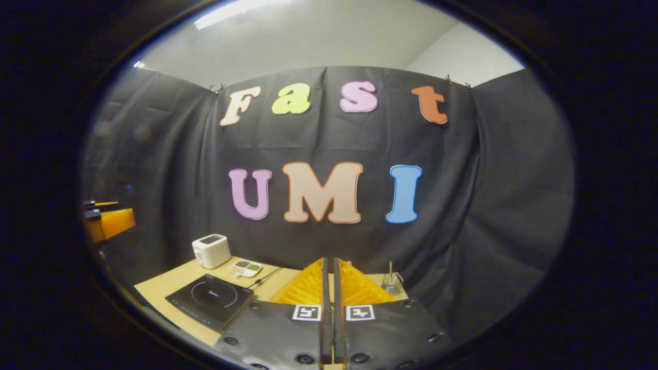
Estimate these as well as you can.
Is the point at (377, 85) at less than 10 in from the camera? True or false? false
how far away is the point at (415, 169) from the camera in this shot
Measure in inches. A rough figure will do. 28 in
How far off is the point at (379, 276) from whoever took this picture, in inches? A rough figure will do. 29 in
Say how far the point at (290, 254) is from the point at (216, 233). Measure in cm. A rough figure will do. 52 cm
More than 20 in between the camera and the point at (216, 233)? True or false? true
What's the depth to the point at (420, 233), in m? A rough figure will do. 0.72 m
